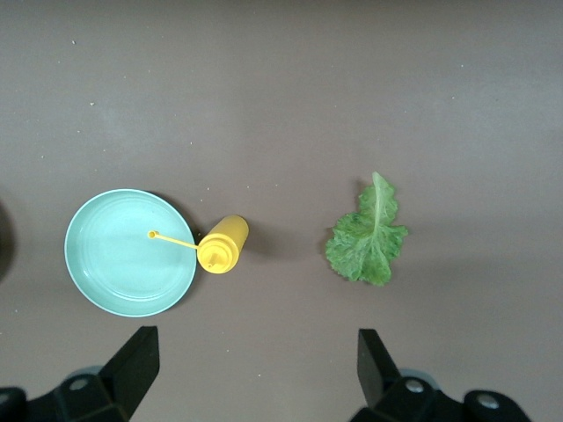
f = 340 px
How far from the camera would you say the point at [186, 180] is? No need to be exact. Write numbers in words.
fifty-one centimetres
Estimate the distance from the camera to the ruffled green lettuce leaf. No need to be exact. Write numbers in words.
fifty centimetres
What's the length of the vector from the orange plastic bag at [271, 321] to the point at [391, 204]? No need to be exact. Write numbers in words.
not in the image
